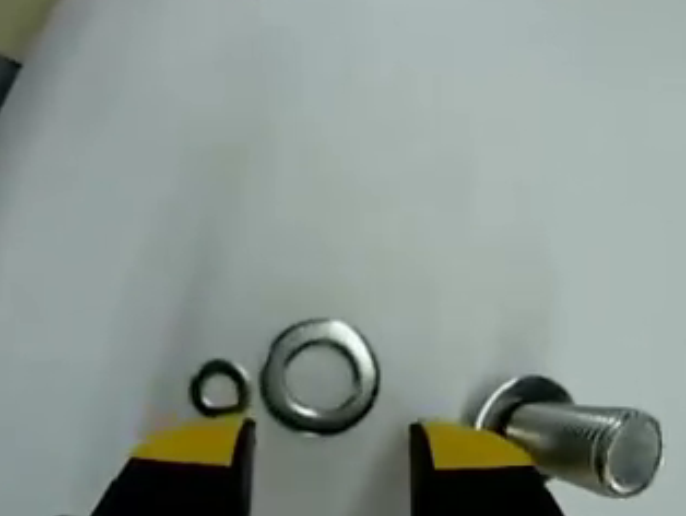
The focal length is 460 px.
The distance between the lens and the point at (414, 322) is 14.5 centimetres.
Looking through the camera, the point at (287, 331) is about 14.2 centimetres away.
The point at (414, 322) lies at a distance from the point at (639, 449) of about 8.3 centimetres.
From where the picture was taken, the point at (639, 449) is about 7.3 centimetres away.
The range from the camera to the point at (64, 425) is 13.1 centimetres.
